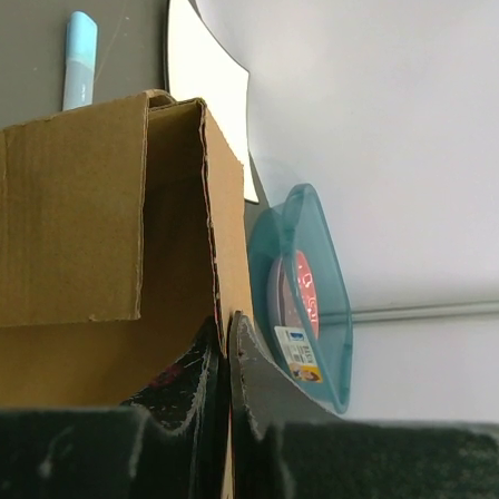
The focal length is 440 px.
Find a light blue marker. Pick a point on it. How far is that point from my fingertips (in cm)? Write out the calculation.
Where the fingertips would meet: at (225, 321), depth: about 14.9 cm
Light blue marker: at (81, 43), depth: about 34.0 cm
Ahead = object depth - fingertip depth = 34.0 - 14.9 = 19.1 cm
Right of the fingertips: about -11.7 cm
Down from the fingertips: about -19.2 cm
Total distance = sqrt(ahead^2 + right^2 + down^2) = sqrt(19.1^2 + (-11.7)^2 + (-19.2)^2) = 29.5 cm
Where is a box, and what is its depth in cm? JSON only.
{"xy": [106, 205], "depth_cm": 11.4}
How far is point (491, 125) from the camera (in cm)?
61.8
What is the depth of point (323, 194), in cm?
75.9
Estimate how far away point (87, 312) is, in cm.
11.4
